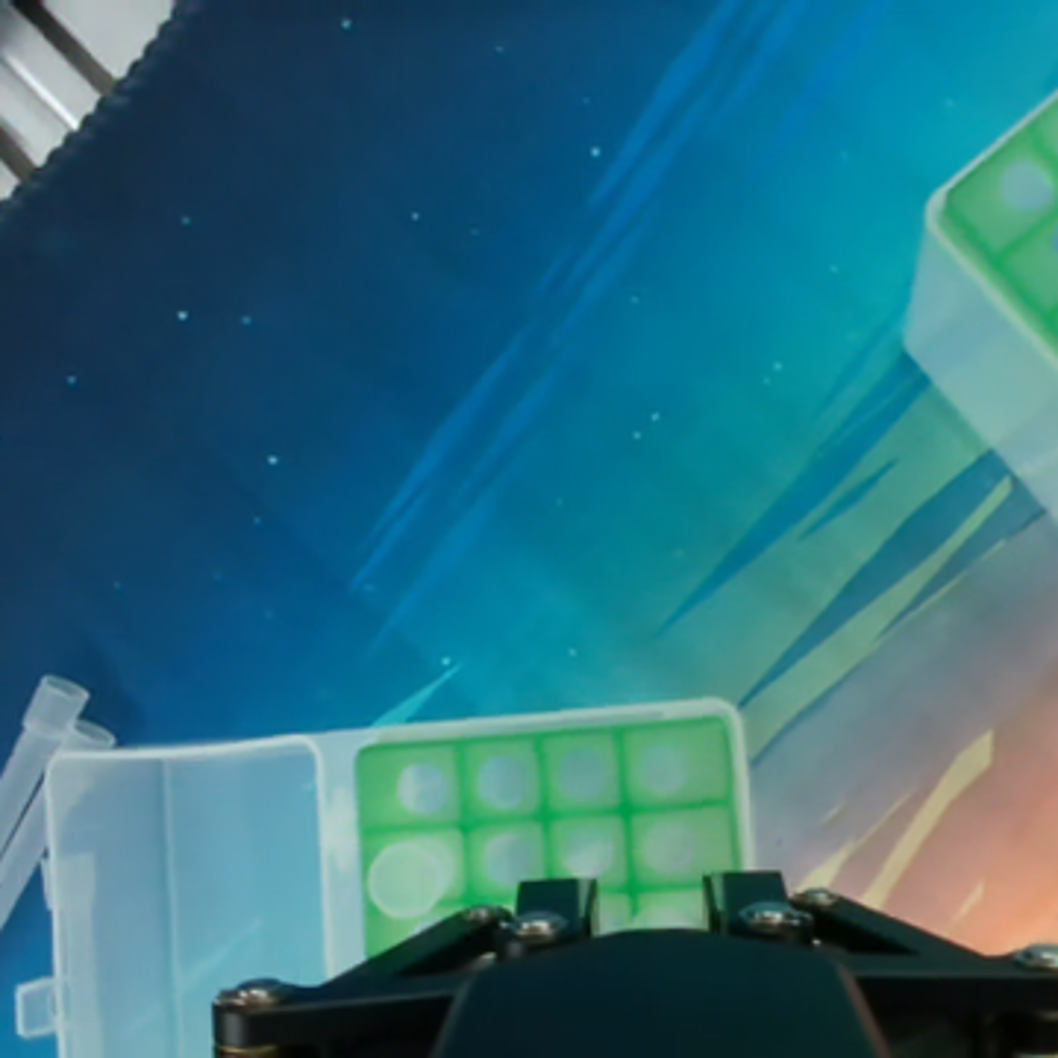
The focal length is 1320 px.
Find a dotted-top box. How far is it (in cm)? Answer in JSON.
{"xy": [586, 803], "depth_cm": 28.8}
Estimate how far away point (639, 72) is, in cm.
43.8
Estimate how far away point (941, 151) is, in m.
0.427
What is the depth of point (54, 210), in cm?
45.4
